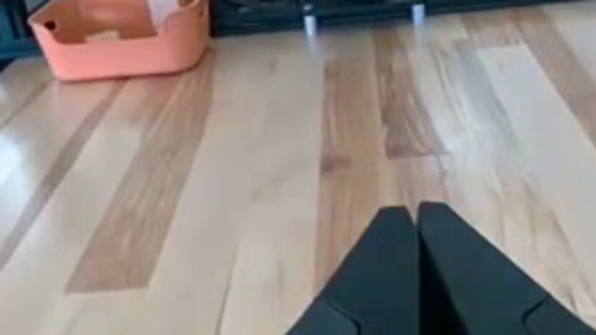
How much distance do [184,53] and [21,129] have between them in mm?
154

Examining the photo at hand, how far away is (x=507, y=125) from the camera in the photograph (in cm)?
50.7

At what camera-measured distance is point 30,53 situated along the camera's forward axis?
30.42 inches

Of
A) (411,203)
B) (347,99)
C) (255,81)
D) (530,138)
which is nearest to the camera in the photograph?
(411,203)

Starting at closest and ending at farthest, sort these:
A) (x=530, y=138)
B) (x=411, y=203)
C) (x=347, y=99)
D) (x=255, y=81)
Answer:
1. (x=411, y=203)
2. (x=530, y=138)
3. (x=347, y=99)
4. (x=255, y=81)

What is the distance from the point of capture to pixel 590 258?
367 mm

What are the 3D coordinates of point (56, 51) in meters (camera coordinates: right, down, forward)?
(-0.216, -0.104, 0.670)

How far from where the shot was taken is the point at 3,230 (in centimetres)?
47.0

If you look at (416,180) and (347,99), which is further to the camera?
(347,99)

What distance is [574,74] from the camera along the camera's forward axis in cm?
56.7

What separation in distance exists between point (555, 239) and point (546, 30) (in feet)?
1.084

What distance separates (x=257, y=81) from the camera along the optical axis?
0.636 m

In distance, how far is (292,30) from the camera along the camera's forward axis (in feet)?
2.450

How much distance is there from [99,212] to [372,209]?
0.172m

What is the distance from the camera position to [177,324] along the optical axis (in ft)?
1.202

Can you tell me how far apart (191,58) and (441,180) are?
31.2 cm

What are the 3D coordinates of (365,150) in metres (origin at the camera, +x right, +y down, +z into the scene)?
(0.046, -0.012, 0.500)

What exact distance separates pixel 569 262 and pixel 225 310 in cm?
17.2

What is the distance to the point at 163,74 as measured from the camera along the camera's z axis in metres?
0.682

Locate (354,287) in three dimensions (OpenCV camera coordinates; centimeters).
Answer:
(0.6, 1.2, 7.8)

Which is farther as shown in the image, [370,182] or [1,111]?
[1,111]

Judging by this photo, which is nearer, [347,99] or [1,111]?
[347,99]

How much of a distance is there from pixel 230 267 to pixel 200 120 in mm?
200
